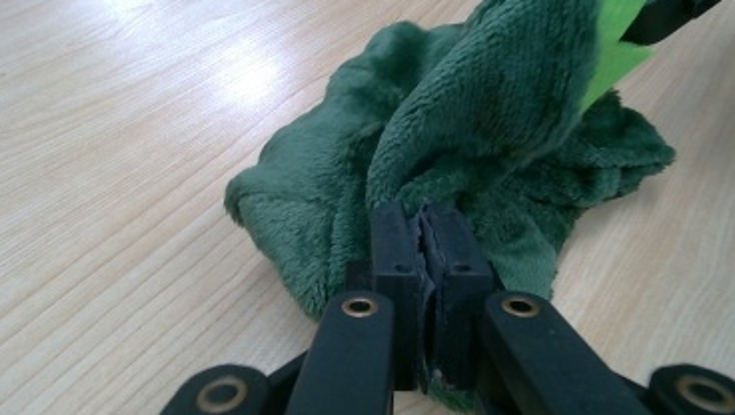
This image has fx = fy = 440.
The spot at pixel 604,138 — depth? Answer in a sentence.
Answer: The estimated depth of the spot at pixel 604,138 from the camera is 167 millimetres.
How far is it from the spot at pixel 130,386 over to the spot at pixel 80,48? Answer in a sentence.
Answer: The actual distance between the spot at pixel 130,386 and the spot at pixel 80,48 is close to 222 millimetres.
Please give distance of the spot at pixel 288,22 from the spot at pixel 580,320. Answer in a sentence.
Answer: Between the spot at pixel 288,22 and the spot at pixel 580,320, the distance is 242 millimetres.
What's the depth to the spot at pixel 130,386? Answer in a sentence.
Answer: The image puts the spot at pixel 130,386 at a depth of 147 millimetres.
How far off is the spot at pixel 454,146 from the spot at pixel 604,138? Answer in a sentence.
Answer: The spot at pixel 454,146 lies at a distance from the spot at pixel 604,138 of about 84 millimetres.
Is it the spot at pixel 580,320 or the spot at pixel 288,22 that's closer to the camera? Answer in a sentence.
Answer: Of the spot at pixel 580,320 and the spot at pixel 288,22, the camera is closer to the spot at pixel 580,320.
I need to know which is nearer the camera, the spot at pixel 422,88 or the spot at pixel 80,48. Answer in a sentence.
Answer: Between the spot at pixel 422,88 and the spot at pixel 80,48, the one more in the foreground is the spot at pixel 422,88.
